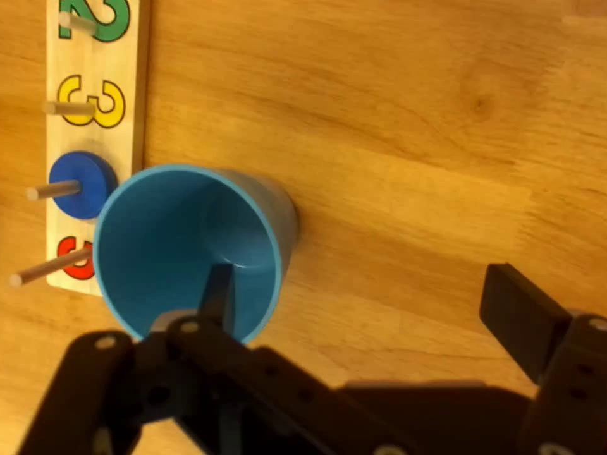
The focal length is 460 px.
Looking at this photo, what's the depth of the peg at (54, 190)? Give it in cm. 23
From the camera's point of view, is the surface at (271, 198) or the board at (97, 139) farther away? board at (97, 139)
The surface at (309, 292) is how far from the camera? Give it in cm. 25
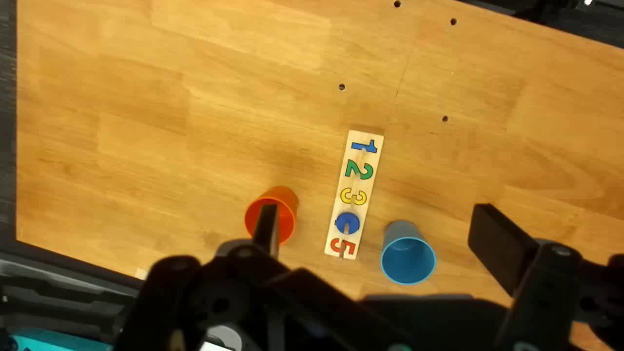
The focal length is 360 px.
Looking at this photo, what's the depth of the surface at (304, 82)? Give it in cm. 54
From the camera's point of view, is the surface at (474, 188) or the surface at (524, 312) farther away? surface at (474, 188)
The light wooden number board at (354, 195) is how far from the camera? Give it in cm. 57
